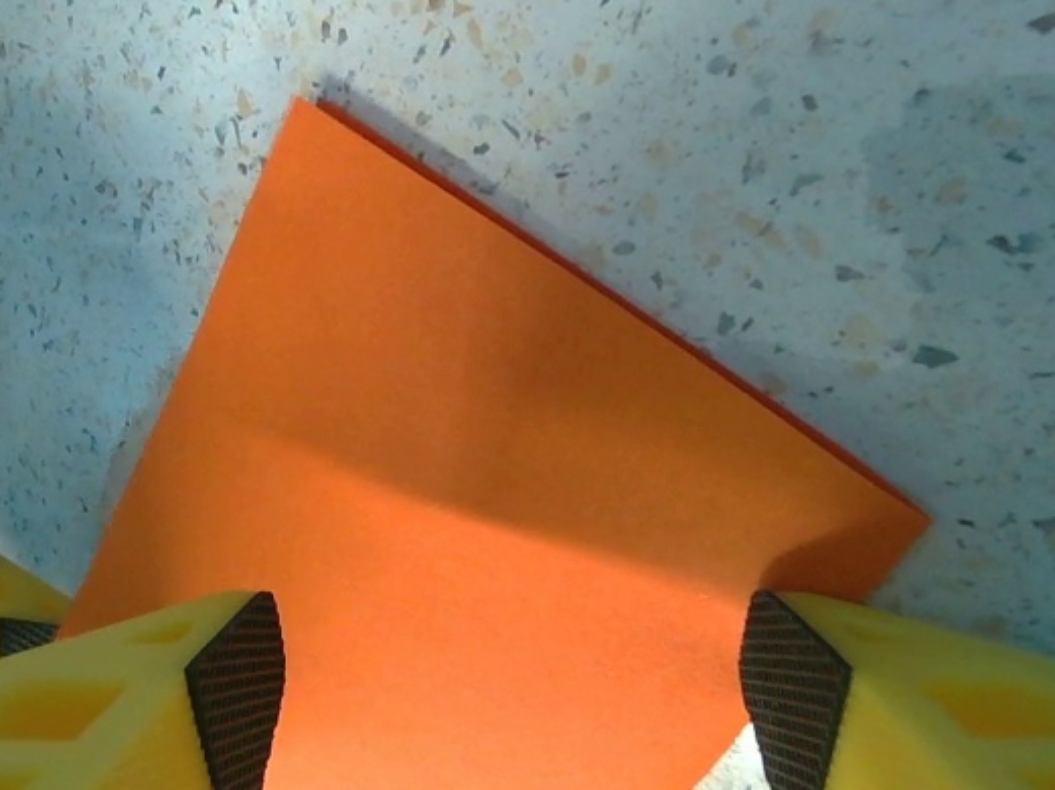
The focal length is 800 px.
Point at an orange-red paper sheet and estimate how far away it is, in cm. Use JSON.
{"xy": [511, 511], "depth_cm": 10.5}
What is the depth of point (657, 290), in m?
0.094
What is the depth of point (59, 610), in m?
0.151
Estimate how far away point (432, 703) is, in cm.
11.7
